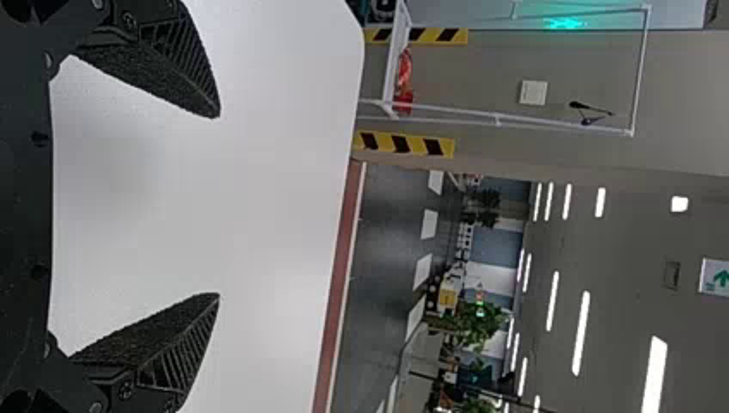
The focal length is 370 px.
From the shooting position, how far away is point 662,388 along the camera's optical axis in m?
3.20

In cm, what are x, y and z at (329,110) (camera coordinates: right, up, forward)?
(-4.6, 12.1, 48.1)

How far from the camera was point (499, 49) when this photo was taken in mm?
2018

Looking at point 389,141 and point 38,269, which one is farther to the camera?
point 389,141

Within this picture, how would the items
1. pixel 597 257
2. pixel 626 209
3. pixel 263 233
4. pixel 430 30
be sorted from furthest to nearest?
1. pixel 597 257
2. pixel 626 209
3. pixel 430 30
4. pixel 263 233

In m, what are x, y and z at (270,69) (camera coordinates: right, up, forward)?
(-0.089, 0.128, 0.351)

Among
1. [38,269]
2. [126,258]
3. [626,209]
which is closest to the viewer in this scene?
[38,269]

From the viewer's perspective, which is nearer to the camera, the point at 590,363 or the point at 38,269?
the point at 38,269

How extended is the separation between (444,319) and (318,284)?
8.74m

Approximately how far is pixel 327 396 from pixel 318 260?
2.98m

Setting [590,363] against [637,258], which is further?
[590,363]

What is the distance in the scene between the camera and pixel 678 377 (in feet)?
9.83

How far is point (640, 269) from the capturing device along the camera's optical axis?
403.2cm

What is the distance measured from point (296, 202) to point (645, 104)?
2.03 meters

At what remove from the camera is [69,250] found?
0.20m

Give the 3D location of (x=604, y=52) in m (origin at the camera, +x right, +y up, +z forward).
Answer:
(1.209, 0.770, 1.860)

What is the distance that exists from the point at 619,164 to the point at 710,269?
1344mm

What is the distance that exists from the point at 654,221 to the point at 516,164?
2914 mm

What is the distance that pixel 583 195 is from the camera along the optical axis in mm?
7007

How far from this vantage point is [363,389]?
167.10 inches

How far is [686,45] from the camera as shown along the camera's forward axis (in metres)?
1.74

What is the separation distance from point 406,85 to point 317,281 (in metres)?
1.68

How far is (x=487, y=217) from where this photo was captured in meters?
14.05
